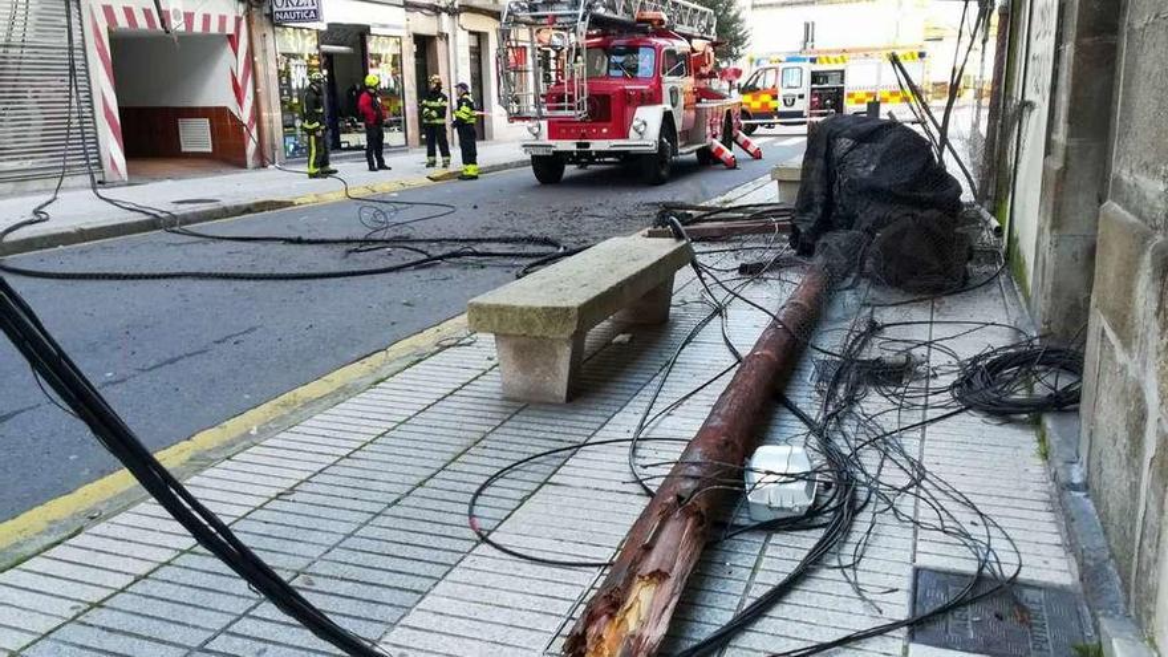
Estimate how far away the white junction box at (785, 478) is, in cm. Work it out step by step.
Opposite edges: (780, 445), (780, 518)
Physical size ~ 28.0 cm
Apparent size = 518 - 445 = 73 px
Focal length ~ 1010 px
Depth = focal length * physical size / apparent size = 1010 * 28.0 / 73 = 387.4 cm
